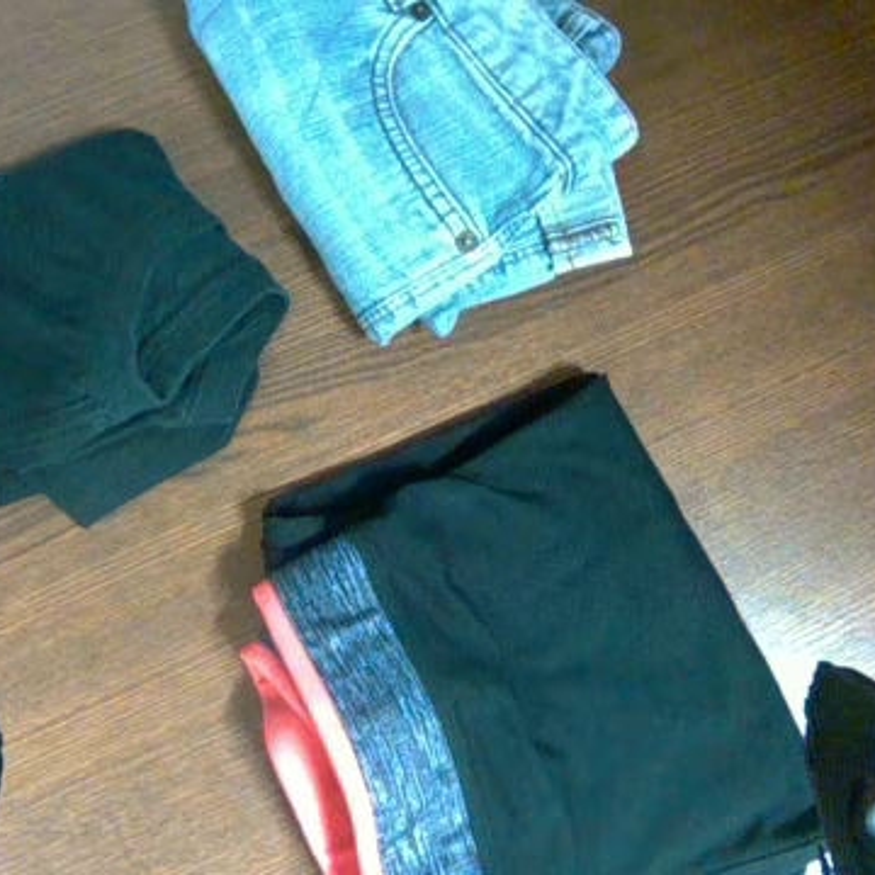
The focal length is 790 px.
Distance from the end of the fingers to the black garment at (71,307), please. Measure in centimeters. Reply in plain English.
Straight-line range from the fingertips to the black garment at (71,307): 28.8 cm.
In the image, to point at the blue garment at (438,120), up or down for the end effector? Answer in a sentence.
For the jaws to point directly at the blue garment at (438,120), the camera frame direction is up.
Say whether the arm needs to shift left or right to align with the blue garment at (438,120). Answer in a sentence.
Relative to the end effector, the blue garment at (438,120) falls on the right.
